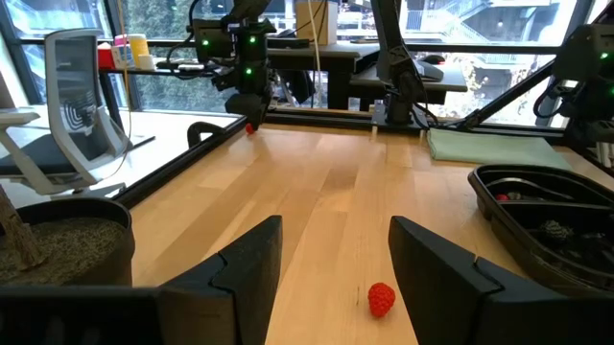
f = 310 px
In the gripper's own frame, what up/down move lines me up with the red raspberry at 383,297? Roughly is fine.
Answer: 14 centimeters down
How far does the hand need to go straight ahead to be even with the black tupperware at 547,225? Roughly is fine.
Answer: around 23 centimeters
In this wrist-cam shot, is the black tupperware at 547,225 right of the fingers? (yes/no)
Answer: yes
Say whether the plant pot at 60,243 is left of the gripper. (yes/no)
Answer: yes
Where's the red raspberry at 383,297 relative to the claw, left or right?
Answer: right
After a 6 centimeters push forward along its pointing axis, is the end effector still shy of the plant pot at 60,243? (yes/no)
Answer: yes
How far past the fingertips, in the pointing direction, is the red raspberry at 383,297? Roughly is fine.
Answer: around 13 centimeters
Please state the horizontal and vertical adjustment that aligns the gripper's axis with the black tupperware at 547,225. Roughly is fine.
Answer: 27 centimeters to the right / 12 centimeters down
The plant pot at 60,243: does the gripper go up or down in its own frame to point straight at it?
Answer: down
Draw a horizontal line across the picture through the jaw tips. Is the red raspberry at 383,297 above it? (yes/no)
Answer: no
